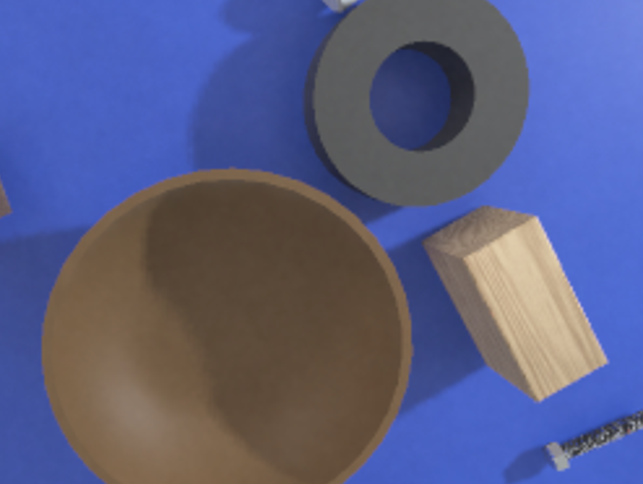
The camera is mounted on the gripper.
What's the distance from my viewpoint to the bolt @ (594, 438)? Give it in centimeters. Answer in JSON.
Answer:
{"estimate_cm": 25.5}
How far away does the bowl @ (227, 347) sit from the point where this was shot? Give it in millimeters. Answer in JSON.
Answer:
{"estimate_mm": 227}
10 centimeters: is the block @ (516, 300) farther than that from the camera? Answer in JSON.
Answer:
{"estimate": true}
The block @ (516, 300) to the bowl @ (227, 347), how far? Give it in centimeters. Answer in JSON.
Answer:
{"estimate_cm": 9.1}
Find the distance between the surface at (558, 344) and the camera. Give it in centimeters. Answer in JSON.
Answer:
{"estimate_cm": 21.3}
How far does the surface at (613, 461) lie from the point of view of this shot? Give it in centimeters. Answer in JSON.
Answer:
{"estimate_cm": 26.5}
